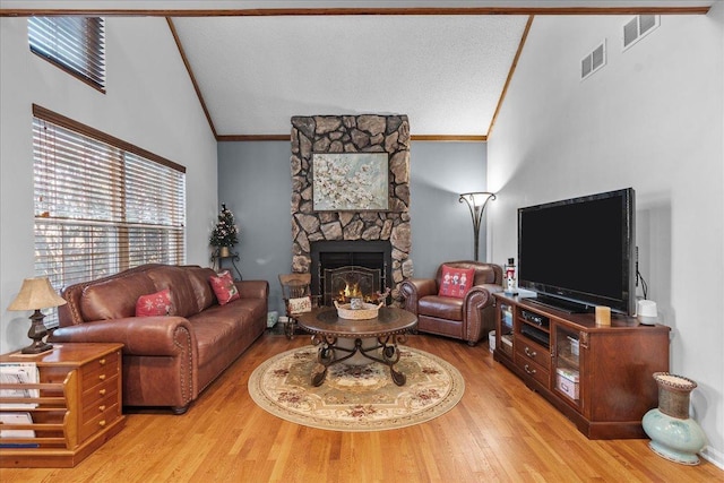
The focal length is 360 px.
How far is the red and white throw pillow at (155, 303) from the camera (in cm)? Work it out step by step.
Edge pixels: (135, 303), (172, 303)
True span ≈ 30.5 cm
Span in the image = 172 − 135 = 37 px
Depth = focal length × true span / span in the image = 360 × 30.5 / 37 = 296.8 cm
